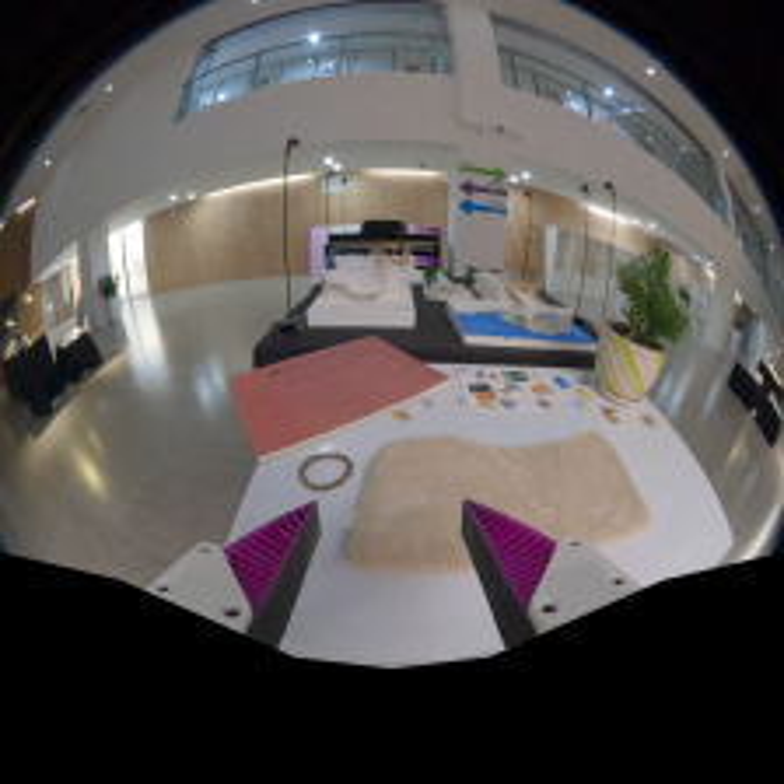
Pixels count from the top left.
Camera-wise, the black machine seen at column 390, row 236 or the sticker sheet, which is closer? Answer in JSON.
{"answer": "sticker sheet"}
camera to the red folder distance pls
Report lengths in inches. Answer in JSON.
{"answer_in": 19.6}
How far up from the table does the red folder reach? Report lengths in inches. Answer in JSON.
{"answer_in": 0.9}
